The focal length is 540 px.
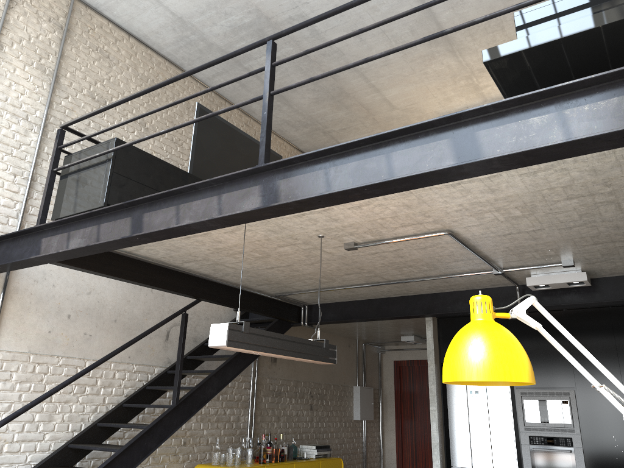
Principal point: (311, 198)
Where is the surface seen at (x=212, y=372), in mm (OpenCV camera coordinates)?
(-938, 1636, 5079)

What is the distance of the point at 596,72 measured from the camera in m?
2.37

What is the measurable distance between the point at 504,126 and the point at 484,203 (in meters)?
1.03

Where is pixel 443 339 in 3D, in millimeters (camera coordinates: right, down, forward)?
(1566, 1672, 6432)

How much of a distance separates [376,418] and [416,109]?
17.7 ft

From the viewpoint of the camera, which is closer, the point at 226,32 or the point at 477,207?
the point at 477,207

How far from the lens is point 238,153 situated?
209 inches

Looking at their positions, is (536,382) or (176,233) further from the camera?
(536,382)

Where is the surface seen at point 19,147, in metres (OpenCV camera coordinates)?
(-2.62, -0.46, 4.84)

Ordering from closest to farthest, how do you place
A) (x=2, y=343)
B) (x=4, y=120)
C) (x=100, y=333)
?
(x=2, y=343) → (x=4, y=120) → (x=100, y=333)

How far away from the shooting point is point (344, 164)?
2.54 meters

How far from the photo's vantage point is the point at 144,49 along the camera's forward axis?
633 cm

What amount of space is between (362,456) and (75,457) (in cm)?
546

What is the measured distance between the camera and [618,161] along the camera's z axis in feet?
8.41

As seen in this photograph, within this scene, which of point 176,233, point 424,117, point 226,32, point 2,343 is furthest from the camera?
point 424,117

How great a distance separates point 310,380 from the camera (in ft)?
25.9

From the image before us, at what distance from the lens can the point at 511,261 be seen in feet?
14.0

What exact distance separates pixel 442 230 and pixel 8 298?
3.58 meters

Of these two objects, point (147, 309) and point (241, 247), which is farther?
point (147, 309)

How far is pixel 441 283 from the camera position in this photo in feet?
16.5

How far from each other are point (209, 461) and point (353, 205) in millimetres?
4285

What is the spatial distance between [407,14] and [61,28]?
4191 millimetres

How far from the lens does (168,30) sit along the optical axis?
20.0ft
